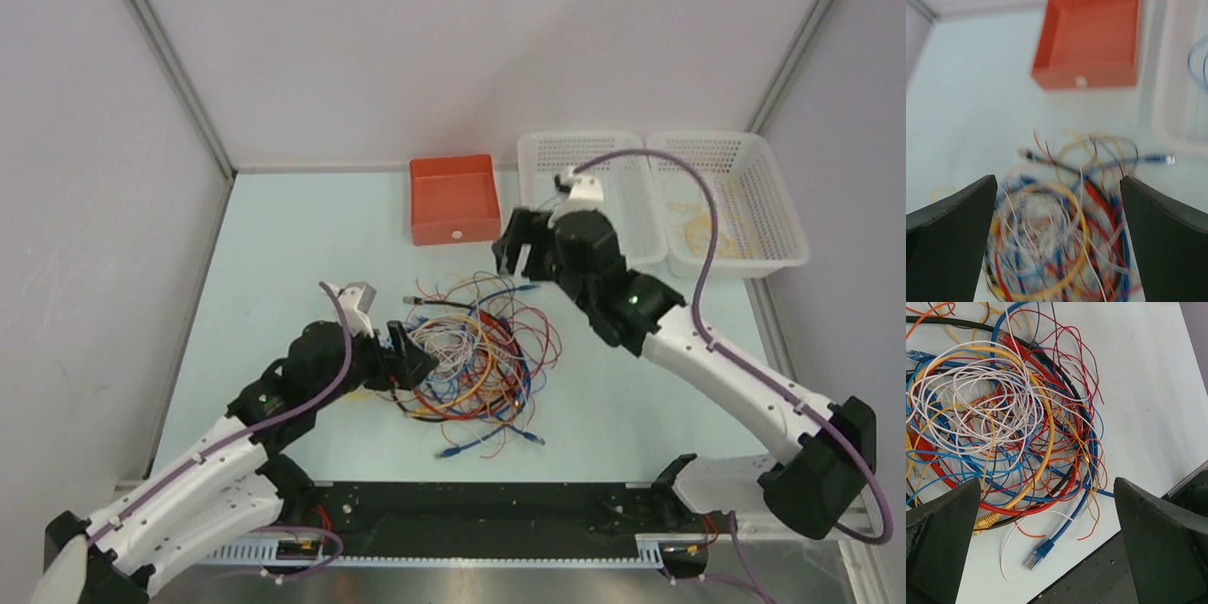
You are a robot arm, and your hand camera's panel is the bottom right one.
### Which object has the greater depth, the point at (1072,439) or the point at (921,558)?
the point at (1072,439)

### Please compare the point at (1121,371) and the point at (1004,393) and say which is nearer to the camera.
the point at (1004,393)

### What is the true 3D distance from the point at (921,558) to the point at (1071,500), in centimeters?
about 27.4 centimetres

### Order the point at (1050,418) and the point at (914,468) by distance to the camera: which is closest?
the point at (914,468)

